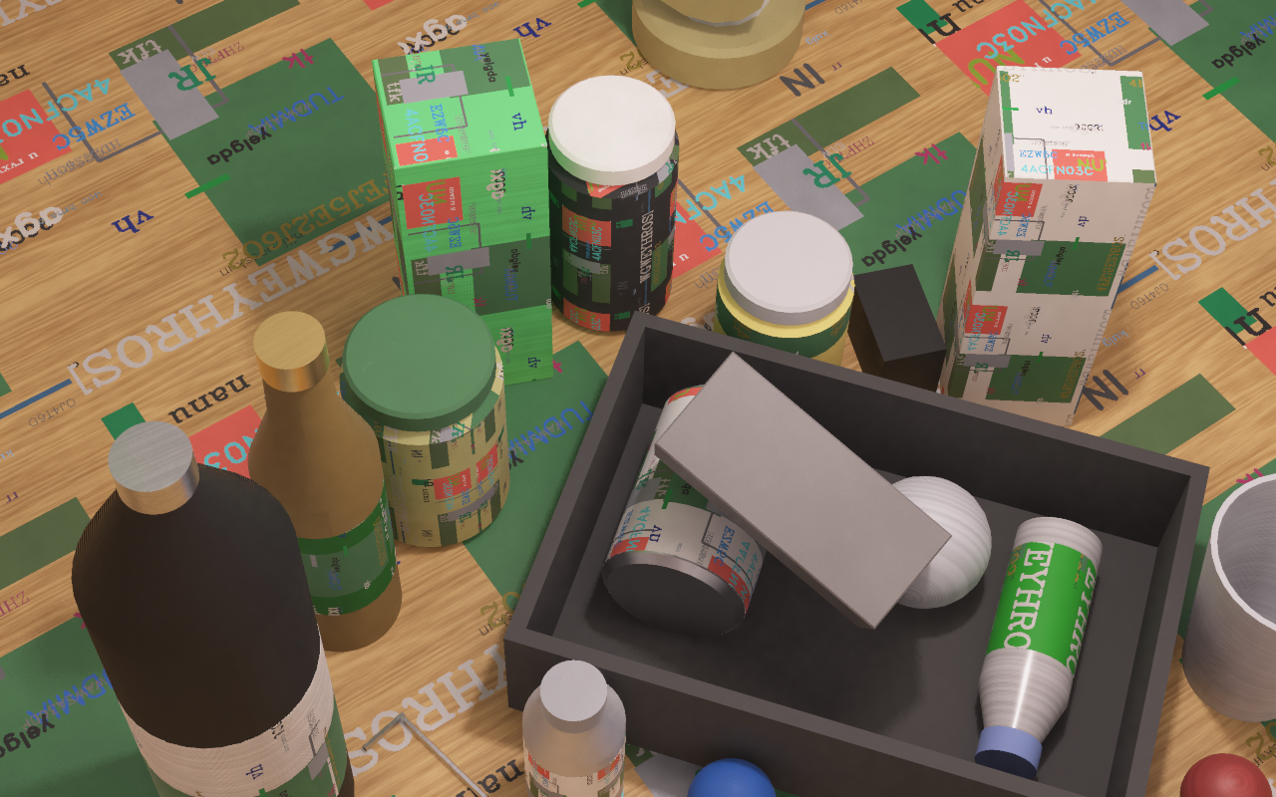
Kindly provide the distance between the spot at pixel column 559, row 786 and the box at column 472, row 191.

28.4cm.

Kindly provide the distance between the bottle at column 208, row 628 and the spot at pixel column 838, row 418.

41.0cm.

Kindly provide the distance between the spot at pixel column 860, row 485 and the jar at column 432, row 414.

20.4cm.

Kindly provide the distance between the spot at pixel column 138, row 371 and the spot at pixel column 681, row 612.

33.9cm.

